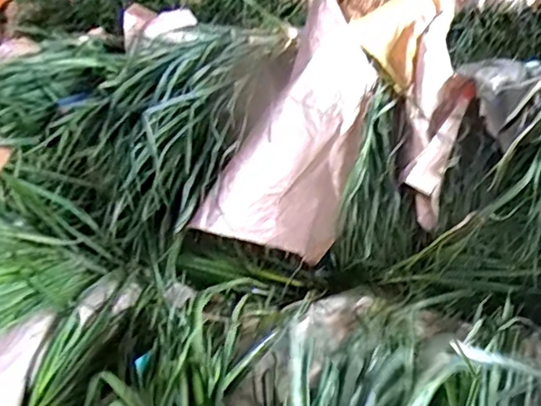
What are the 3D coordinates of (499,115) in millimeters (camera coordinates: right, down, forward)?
(450, -173, 1022)

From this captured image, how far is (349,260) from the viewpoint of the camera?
3.328ft

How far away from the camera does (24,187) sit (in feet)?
3.58

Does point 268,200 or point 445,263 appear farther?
point 268,200

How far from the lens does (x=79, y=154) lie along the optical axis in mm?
1138

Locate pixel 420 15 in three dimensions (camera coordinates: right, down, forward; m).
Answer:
(0.357, -0.438, 1.273)

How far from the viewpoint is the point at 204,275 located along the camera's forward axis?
3.648 feet

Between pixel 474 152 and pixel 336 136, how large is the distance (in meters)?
0.27

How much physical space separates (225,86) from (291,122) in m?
0.20

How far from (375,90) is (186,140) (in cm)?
39.1

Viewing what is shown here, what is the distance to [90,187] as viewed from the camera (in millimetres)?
1163

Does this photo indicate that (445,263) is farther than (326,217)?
No

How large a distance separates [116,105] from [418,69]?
2.067 feet

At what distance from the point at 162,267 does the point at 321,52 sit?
512mm

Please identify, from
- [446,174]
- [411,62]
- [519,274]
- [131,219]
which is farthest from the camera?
[411,62]

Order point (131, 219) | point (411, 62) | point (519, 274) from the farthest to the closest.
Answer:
1. point (411, 62)
2. point (131, 219)
3. point (519, 274)

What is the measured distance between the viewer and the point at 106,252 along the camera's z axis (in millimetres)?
1078

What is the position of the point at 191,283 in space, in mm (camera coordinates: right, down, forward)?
(-151, 161, 1103)

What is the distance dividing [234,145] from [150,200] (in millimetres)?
191

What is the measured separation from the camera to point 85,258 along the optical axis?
106.2 cm

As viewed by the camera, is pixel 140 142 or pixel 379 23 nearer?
pixel 140 142

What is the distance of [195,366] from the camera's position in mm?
678

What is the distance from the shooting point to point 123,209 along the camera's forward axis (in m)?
1.09
